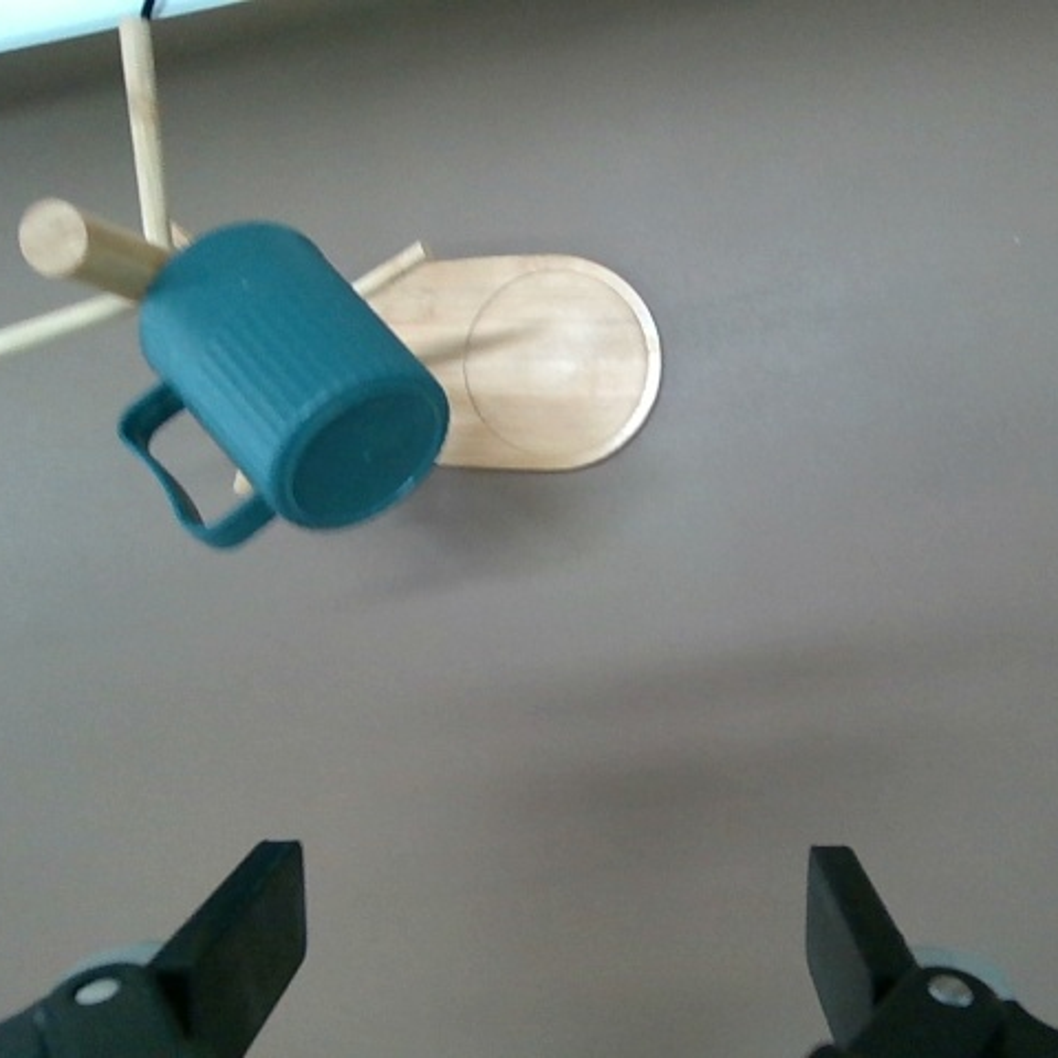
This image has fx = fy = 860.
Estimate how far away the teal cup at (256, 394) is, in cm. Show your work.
Actual size ~ 11.7 cm
Edge pixels: (154, 282), (368, 517)
Size in pixels = sqrt((368 - 154)**2 + (517 - 282)**2) = 318 px
Distance = focal length * actual size / size in pixels = 860 * 11.7 / 318 = 31.6 cm
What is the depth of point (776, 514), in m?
0.543
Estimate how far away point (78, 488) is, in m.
0.592
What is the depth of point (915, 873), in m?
0.547
